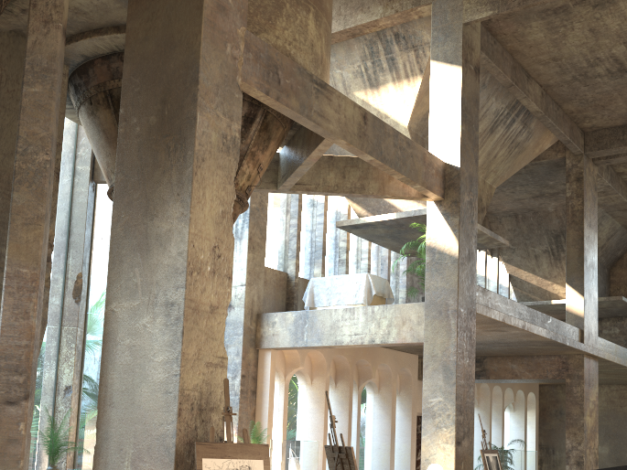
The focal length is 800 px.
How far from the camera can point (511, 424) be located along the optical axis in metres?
26.7

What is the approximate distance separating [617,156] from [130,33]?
49.9ft

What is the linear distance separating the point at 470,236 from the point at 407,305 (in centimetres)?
162

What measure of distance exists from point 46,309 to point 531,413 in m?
21.1

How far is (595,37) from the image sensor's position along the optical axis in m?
15.9

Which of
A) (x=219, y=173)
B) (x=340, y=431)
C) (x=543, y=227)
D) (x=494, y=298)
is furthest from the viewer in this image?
(x=543, y=227)

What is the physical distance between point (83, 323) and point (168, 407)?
665cm

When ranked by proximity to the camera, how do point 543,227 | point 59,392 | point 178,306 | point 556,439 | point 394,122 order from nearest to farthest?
point 178,306
point 59,392
point 394,122
point 543,227
point 556,439

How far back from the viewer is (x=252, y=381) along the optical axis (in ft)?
51.7

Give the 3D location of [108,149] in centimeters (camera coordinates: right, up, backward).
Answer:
(-275, 113, -1099)

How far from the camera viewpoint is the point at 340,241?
62.5ft

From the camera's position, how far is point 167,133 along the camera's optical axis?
7809 millimetres

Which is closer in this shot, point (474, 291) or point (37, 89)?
point (37, 89)

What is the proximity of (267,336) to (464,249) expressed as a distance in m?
4.48

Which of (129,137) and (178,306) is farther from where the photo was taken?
(129,137)

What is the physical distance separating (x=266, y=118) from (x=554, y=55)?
7.91 metres

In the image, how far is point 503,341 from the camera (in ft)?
56.9

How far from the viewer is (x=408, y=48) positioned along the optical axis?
15785 mm

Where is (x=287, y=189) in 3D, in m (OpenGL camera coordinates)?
(-0.43, 0.74, -13.60)

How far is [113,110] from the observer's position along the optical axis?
422 inches

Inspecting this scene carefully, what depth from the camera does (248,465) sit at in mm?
6851

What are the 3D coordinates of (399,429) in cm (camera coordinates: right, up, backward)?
(222, -501, -2034)
